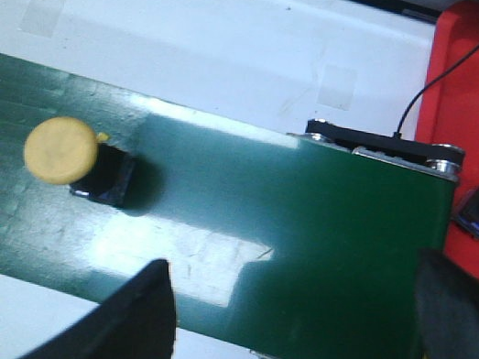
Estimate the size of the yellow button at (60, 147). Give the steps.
True size: about 3.4 cm
Edges: (60, 117), (60, 183)
Size in pixels = 183 - 117 = 66 px
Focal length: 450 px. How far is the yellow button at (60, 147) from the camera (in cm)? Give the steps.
Distance = focal length * true size / size in pixels = 450 * 3.4 / 66 = 23.2 cm
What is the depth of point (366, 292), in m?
0.301
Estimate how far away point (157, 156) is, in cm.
31.5
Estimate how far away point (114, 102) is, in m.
0.321
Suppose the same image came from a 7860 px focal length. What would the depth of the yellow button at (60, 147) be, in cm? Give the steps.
Distance = focal length * true size / size in pixels = 7860 * 3.4 / 66 = 404.9 cm
